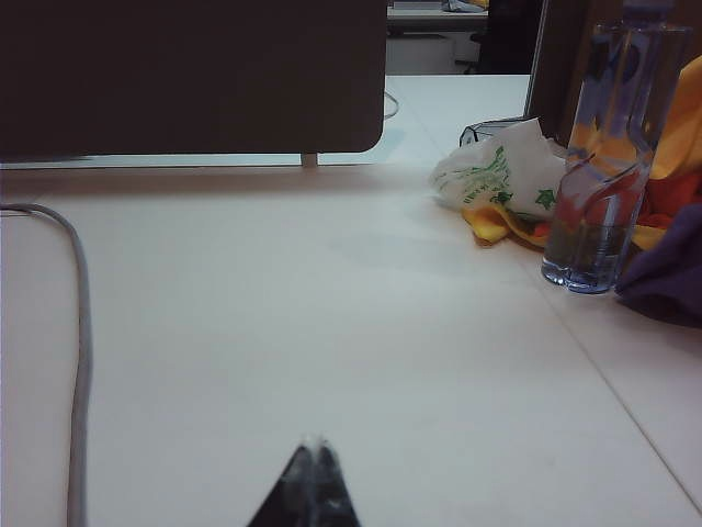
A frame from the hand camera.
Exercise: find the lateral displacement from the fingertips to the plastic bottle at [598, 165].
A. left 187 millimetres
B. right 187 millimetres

B.

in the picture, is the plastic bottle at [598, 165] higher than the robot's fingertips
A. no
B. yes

B.

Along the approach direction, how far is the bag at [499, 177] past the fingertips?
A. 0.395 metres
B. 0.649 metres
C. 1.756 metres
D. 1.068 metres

A.

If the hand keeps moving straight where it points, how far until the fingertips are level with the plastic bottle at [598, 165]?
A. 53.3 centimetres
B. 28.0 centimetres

B.

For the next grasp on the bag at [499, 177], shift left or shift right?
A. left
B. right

B.

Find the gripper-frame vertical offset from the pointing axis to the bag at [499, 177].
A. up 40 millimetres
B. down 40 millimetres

B.

